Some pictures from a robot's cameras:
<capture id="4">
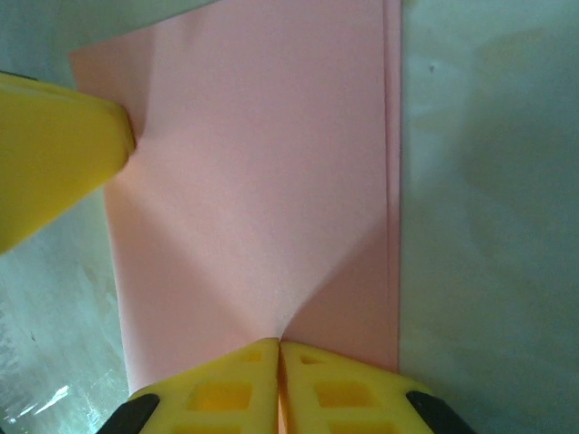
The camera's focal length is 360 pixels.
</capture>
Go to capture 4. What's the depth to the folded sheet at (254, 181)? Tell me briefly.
Its depth is about 80 millimeters.
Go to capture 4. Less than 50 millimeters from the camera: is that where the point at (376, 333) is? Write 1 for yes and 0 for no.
0
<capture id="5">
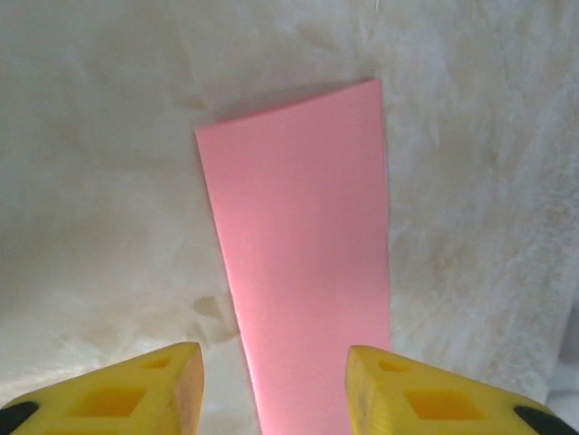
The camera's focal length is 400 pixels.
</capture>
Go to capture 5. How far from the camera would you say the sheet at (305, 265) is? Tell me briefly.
Estimated at 173 millimeters.
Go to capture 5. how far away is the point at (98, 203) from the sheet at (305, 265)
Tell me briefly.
Somewhere around 91 millimeters.
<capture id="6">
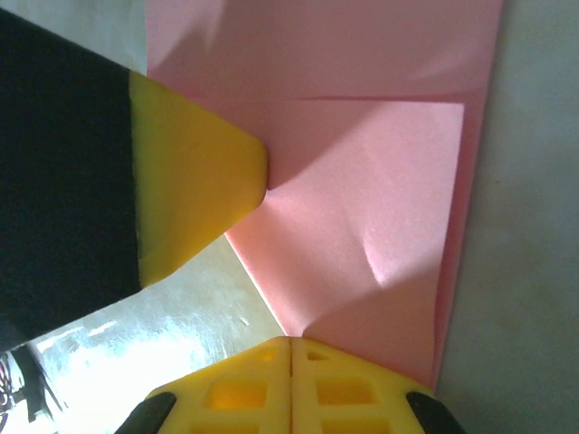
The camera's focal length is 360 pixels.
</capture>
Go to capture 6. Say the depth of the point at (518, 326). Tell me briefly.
Around 61 millimeters.
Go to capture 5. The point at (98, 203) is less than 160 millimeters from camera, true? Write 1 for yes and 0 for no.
1
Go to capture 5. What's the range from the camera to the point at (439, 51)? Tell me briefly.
Maybe 208 millimeters.
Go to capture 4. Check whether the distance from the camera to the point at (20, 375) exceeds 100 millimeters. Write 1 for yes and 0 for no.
1
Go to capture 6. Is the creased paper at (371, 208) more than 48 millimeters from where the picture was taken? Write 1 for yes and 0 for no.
1
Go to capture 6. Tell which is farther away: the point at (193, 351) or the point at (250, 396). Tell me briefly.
It's the point at (193, 351).
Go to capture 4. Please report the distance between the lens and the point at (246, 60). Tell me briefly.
I'd estimate 73 millimeters.
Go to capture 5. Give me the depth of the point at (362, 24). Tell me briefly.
The camera is 165 millimeters from the point at (362, 24).
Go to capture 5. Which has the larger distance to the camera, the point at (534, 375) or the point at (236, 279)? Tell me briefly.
That's the point at (534, 375).
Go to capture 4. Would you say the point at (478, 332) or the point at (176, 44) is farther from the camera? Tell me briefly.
My answer is the point at (176, 44).
